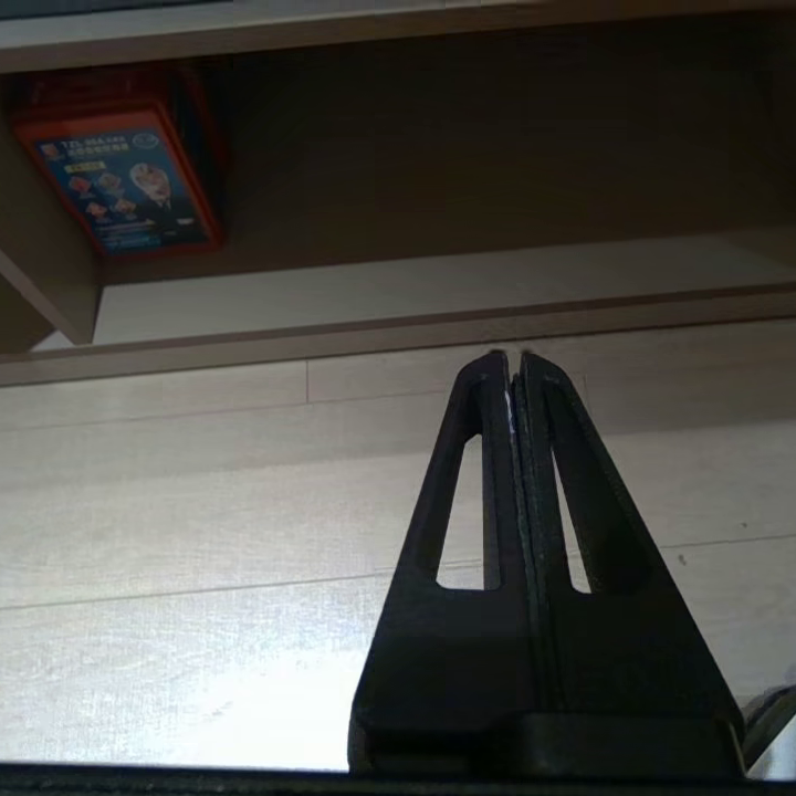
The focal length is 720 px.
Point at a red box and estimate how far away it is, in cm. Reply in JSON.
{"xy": [114, 125], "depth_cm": 62.8}
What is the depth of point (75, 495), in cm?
74.8
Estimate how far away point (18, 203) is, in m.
0.627
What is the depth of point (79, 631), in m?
0.692
